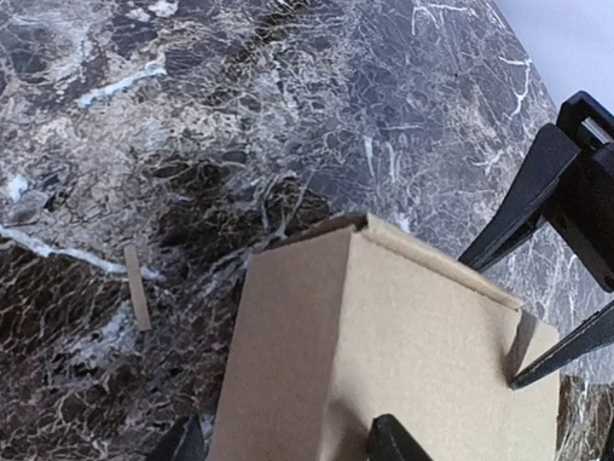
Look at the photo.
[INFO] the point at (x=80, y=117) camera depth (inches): 5.4
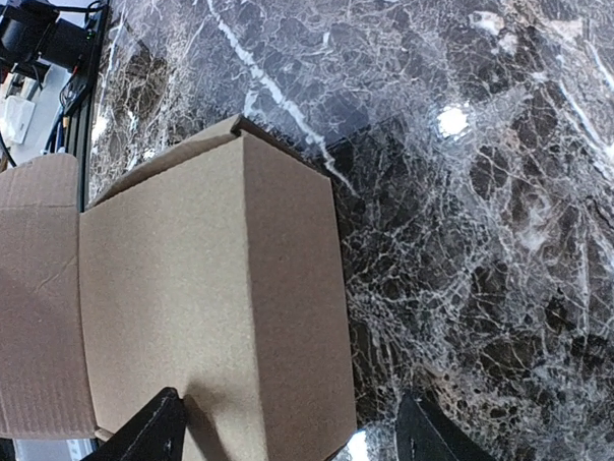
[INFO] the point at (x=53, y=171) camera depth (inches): 5.7
